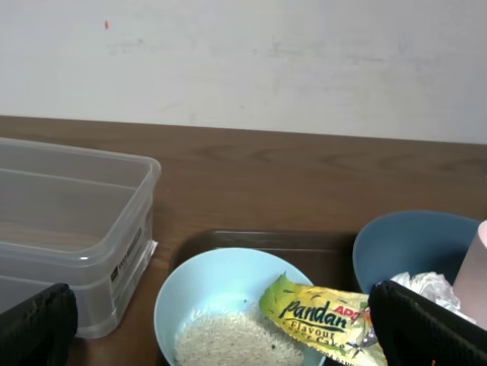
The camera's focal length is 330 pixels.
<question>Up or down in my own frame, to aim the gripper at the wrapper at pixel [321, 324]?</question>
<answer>down</answer>
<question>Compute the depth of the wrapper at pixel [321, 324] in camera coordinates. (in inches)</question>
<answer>8.1</answer>
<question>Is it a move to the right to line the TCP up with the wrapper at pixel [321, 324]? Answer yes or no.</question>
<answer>yes</answer>
